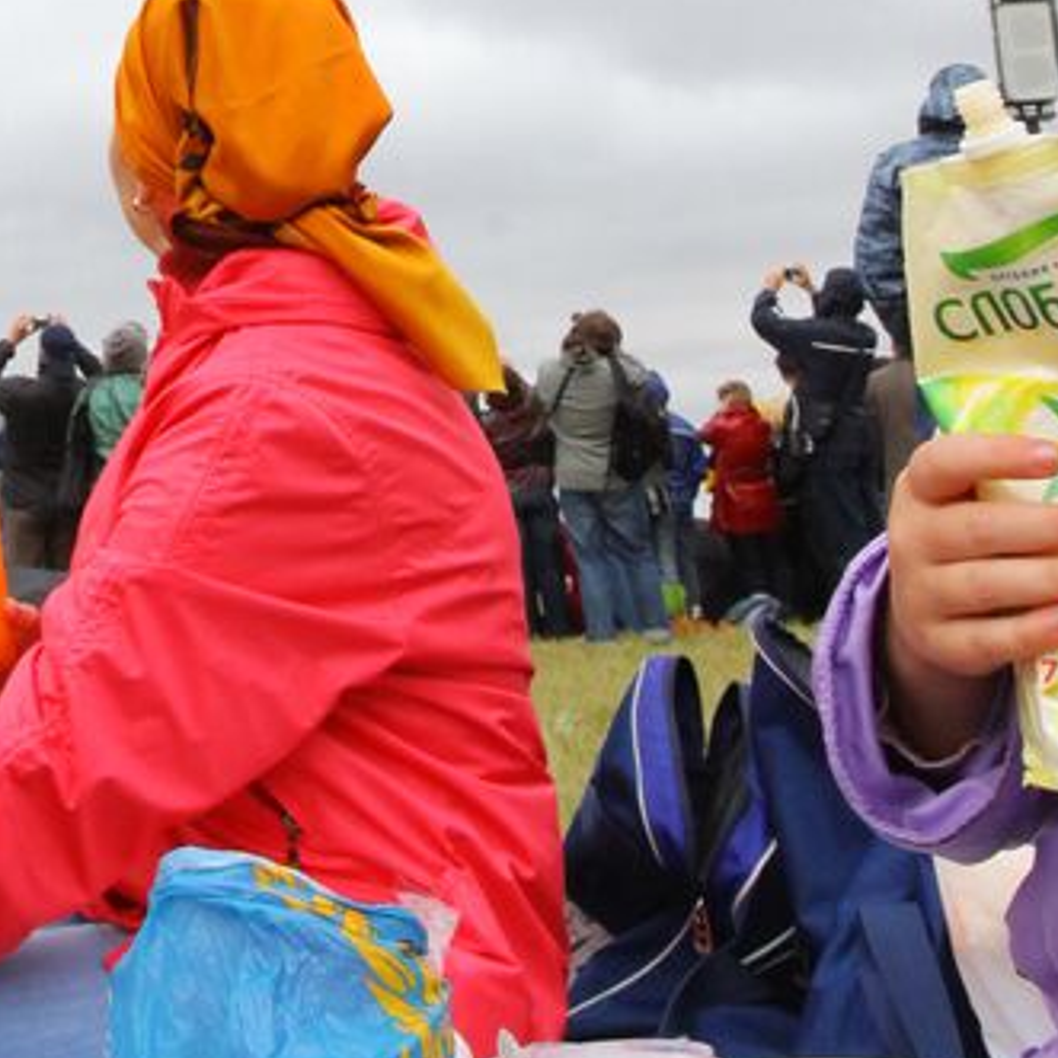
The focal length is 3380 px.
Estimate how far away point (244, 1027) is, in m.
1.169
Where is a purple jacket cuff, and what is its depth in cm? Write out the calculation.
Location: (883, 775)
Edge pixels: (826, 618), (995, 851)
Span in the image = √((995 - 826)² + (851 - 618)²) = 288 px
Real span ≈ 8.7 cm
Depth = focal length · real span / span in the image = 3380 · 8.7 / 288 = 102.1 cm
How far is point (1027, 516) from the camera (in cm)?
92.1
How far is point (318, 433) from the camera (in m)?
1.628
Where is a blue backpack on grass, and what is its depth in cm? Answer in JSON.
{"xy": [755, 890], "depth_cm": 183.4}
